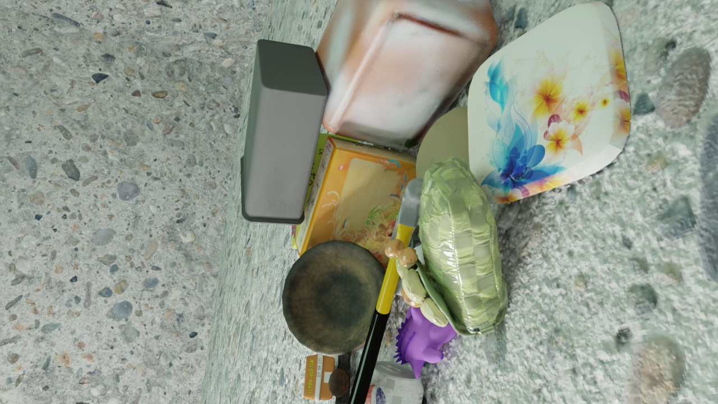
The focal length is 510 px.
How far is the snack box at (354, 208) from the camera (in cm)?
81.7
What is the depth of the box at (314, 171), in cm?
99.3
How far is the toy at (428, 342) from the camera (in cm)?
64.5
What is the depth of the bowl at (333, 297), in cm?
75.3
